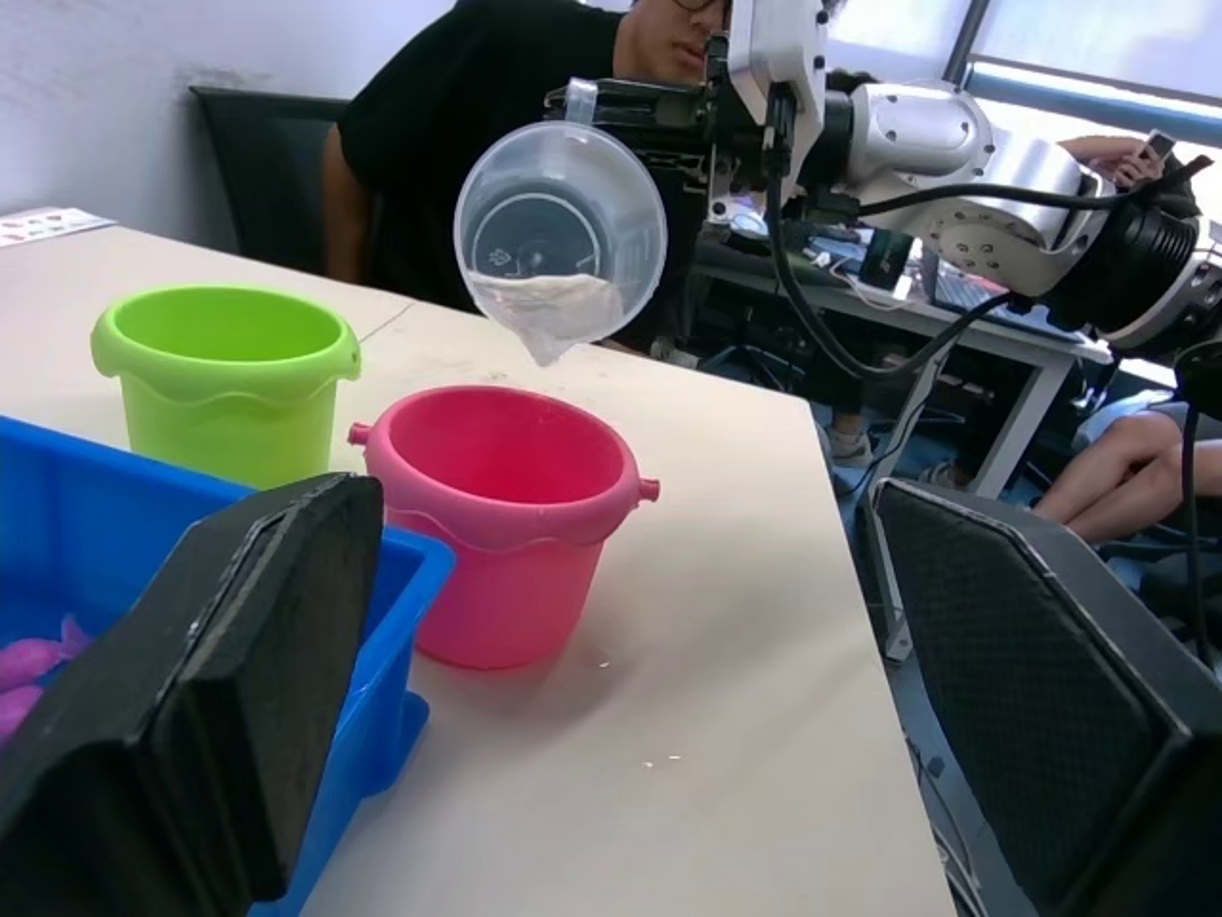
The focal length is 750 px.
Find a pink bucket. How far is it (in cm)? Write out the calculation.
Location: (510, 476)
Endpoints: (479, 386), (563, 644)
Span in the image = √((563 − 479)² + (644 − 386)²) = 271 px
Real span ≈ 11.6 cm
Depth = focal length × real span / span in the image = 750 × 11.6 / 271 = 32.1 cm
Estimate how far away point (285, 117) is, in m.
0.884
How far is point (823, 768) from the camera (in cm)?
29.3
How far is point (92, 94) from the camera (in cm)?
72.6
